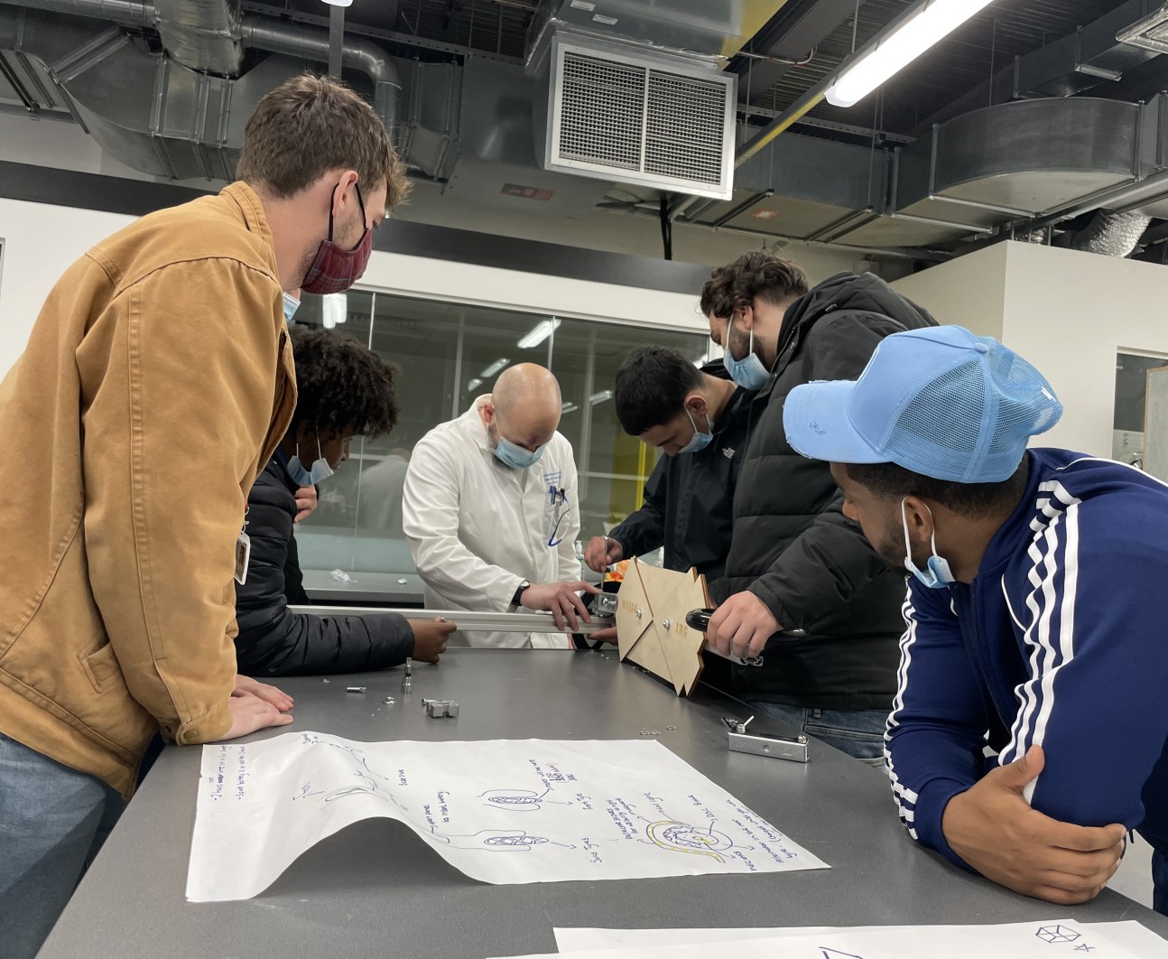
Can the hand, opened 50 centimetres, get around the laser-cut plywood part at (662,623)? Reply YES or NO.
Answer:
YES
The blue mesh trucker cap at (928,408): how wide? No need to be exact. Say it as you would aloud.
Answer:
Fifteen centimetres
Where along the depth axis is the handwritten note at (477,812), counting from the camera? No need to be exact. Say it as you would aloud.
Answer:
One hundred twelve centimetres
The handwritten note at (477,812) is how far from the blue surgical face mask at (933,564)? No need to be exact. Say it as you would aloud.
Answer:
Fifty-four centimetres
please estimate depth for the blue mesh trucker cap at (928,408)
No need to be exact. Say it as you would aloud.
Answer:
One hundred thirteen centimetres
